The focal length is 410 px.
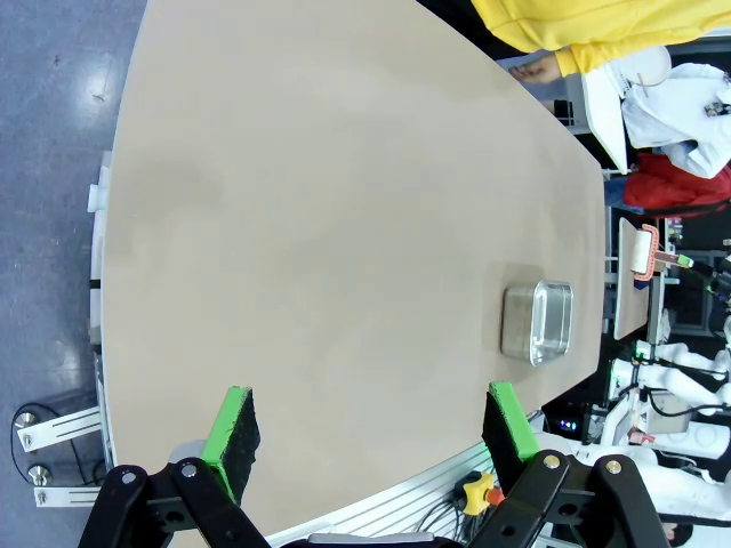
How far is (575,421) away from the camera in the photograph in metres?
2.156

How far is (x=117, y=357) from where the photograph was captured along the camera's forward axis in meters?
0.242

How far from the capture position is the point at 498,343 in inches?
23.45

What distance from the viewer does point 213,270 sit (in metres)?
0.292

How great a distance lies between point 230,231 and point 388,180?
185mm

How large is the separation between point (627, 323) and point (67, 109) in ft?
8.365

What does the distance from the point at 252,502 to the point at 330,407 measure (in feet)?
0.378

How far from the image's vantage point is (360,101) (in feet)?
1.267

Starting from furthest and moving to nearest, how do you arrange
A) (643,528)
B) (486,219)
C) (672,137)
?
(672,137)
(486,219)
(643,528)

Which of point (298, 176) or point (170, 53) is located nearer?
point (170, 53)

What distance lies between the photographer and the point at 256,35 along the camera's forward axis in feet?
0.991

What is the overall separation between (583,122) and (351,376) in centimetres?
114.6

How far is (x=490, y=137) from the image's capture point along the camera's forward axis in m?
0.568

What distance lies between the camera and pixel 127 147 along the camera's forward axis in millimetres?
241

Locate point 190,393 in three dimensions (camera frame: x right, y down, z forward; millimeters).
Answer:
(-128, 83, 280)

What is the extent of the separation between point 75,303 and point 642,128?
2.122 meters

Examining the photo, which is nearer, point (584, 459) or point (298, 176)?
point (298, 176)

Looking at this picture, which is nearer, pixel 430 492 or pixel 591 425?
pixel 430 492

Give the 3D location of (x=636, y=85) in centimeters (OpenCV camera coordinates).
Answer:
(116.0, -83.1, 135.3)

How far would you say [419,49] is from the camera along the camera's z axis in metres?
0.450

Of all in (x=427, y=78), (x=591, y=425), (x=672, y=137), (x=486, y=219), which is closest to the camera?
(x=427, y=78)

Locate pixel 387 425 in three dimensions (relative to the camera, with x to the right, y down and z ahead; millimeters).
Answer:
(26, 157, 431)

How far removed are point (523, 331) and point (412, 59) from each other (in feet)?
1.301
